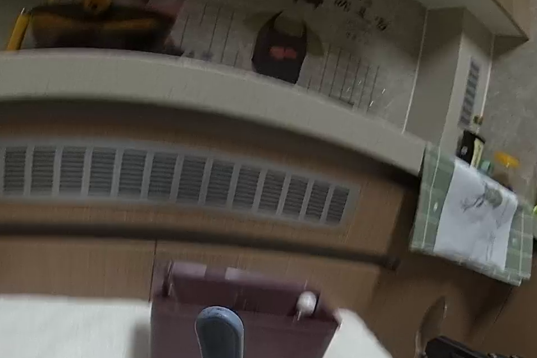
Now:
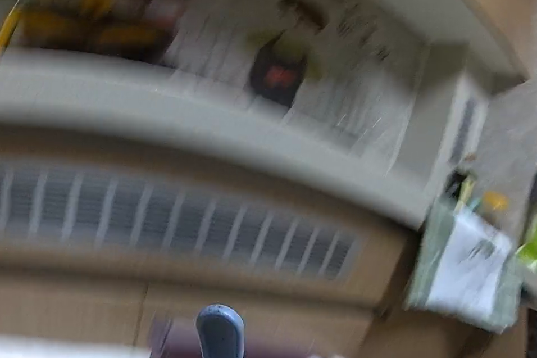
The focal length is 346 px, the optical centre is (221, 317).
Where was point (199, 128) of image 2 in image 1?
[190, 94]
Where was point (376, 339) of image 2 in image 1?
[387, 289]
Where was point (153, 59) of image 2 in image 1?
[157, 45]
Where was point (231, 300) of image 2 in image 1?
[238, 249]
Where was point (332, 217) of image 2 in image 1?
[326, 168]
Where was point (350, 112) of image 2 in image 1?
[355, 83]
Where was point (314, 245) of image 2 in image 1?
[312, 194]
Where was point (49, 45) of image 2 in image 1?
[58, 42]
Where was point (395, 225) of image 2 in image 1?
[391, 174]
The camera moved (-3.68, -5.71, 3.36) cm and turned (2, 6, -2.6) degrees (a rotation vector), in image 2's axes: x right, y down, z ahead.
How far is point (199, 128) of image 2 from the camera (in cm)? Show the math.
Match in image 1: (190, 94)
Lens distortion: too large to triangulate
Depth by eye: about 30.2 cm
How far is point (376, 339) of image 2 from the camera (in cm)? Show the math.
Match in image 1: (387, 289)
Lens distortion: too large to triangulate
Depth by eye: about 60.7 cm
